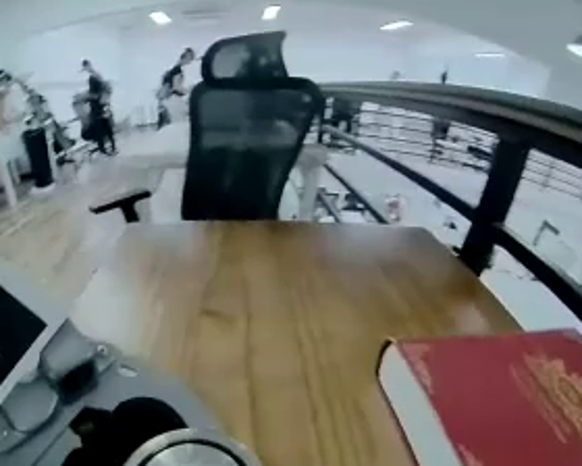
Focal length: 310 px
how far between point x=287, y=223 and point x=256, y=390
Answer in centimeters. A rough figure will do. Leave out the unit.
38

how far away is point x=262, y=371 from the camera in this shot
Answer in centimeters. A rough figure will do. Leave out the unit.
27

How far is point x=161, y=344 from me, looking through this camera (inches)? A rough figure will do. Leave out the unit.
11

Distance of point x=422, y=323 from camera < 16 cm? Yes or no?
No

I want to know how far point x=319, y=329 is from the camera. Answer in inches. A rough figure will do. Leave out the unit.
13

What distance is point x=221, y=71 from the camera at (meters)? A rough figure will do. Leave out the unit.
1.03

